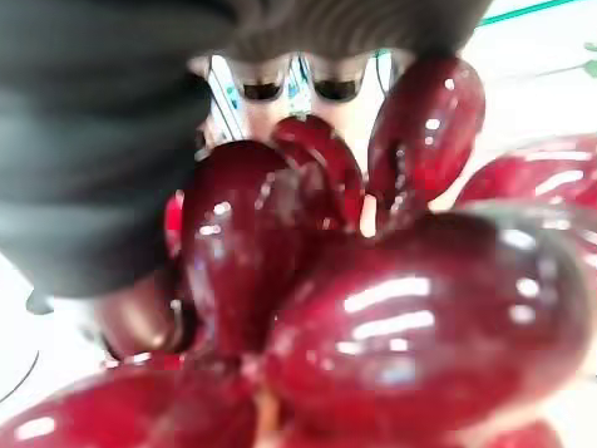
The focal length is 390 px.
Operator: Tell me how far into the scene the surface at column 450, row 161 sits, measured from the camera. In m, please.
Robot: 0.09
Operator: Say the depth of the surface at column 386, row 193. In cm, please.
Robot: 9
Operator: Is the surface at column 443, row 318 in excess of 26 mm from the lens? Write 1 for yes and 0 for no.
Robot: 1
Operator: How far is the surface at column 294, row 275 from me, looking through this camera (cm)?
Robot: 7
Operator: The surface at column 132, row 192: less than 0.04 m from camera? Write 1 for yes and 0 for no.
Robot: 0
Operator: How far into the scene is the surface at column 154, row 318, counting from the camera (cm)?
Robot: 7
